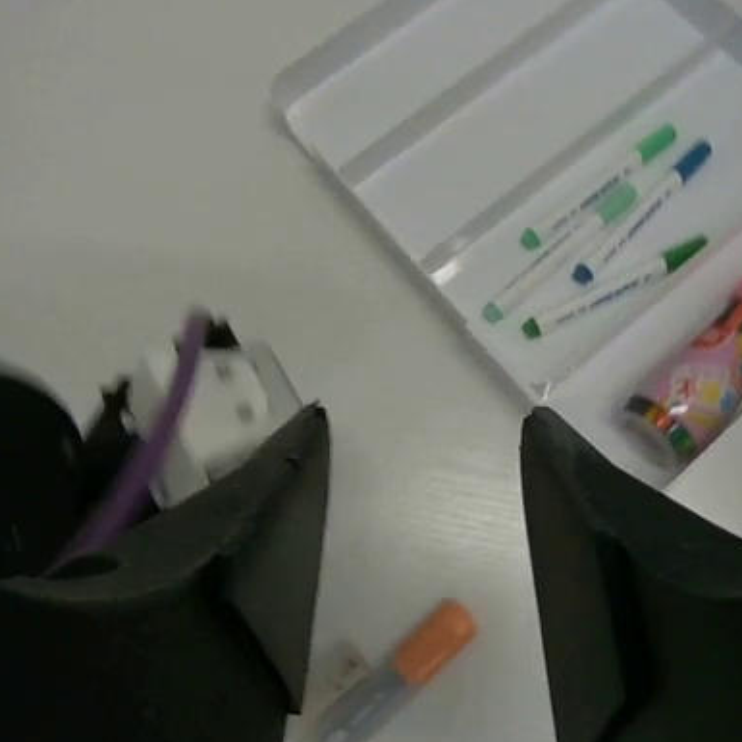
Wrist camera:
Depth to the orange-capped white marker near <363, 710>, please.
A. 15.1 inches B. 6.2 inches C. 9.7 inches D. 3.9 inches
A
What size is the orange cap near <450, 627> along its longest edge?
A. 0.9 inches B. 0.5 inches C. 1.8 inches
C
How far should the jaws open to grab the orange cap near <450, 627>?
A. 0.9 inches B. 0.4 inches C. 2.0 inches D. 4.3 inches
A
